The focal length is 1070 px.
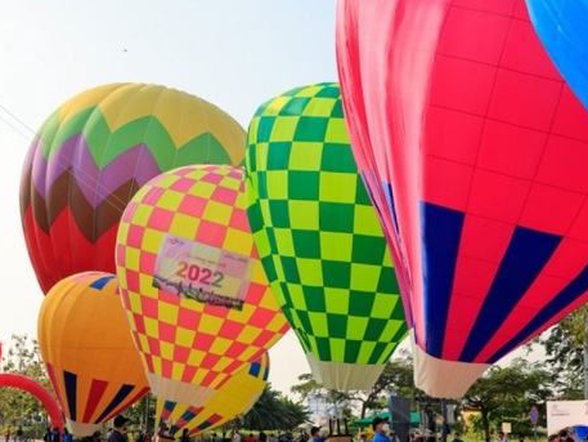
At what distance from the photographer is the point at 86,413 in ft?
89.1

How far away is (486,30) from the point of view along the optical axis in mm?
14227

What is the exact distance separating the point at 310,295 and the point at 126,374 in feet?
29.3

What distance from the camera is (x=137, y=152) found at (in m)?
33.8

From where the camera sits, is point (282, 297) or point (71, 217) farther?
point (71, 217)

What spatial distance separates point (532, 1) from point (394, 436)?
54.2ft

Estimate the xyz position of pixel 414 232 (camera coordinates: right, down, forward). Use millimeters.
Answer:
(1714, 164, 15143)

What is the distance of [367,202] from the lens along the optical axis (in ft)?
66.4

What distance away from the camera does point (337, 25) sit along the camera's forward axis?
1718 cm

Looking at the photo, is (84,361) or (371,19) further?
(84,361)

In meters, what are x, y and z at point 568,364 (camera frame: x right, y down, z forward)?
(10.41, 5.42, 40.37)

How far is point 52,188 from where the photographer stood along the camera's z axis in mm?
34367

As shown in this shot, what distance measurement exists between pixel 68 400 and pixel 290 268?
9566mm

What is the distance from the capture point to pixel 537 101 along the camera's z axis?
14.1 m

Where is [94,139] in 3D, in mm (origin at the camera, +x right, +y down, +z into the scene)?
(-6317, -2567, 34139)

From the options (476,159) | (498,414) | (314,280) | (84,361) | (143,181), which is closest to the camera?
(476,159)

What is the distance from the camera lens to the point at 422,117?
14.6 m

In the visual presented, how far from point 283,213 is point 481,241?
6.49 metres

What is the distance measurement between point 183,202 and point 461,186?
36.1 ft

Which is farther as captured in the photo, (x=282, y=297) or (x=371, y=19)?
(x=282, y=297)

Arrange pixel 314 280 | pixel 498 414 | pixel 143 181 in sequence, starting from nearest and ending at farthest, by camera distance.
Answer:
pixel 314 280 → pixel 143 181 → pixel 498 414

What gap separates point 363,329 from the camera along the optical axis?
2020cm

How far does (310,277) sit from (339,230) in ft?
3.45
